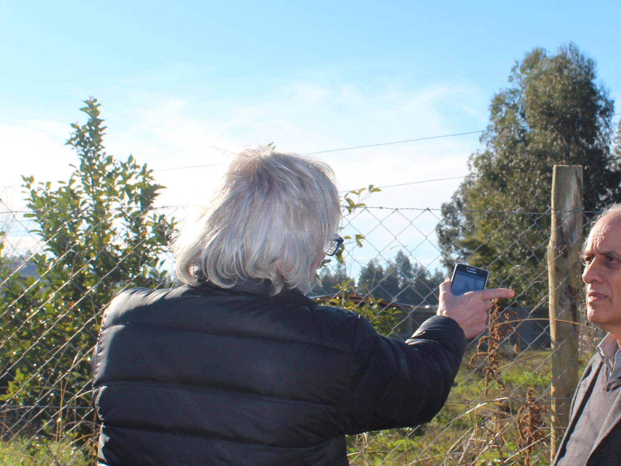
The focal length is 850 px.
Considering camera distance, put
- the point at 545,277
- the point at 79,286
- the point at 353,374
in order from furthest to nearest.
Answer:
the point at 79,286, the point at 545,277, the point at 353,374

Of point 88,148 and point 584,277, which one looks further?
point 88,148

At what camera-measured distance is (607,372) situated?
2254 millimetres

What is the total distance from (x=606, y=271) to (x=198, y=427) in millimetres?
1222

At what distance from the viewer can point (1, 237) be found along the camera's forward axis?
13.4 feet

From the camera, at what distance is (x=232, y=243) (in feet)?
5.73

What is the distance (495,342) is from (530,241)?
14.7 meters

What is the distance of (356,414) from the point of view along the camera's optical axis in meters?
1.71

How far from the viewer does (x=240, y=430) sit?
1.69m

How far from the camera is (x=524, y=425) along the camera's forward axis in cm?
297

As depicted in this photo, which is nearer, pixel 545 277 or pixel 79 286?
pixel 545 277

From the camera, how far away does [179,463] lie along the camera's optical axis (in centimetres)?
175

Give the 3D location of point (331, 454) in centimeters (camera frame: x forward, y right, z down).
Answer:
(179, 5, 46)

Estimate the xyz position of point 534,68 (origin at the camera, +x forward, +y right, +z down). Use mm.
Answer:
(26008, 7041, -5203)

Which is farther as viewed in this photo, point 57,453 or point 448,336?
point 57,453

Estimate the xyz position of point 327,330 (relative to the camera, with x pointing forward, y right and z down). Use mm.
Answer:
(1683, 37, 190)

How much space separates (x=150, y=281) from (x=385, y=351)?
358 cm

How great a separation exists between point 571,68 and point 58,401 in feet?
74.8

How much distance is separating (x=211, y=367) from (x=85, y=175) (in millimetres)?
3944

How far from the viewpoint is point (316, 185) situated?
6.02 ft

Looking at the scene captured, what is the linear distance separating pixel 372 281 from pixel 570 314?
1226 mm

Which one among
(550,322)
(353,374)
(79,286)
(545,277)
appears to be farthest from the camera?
(79,286)

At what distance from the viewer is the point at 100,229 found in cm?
529
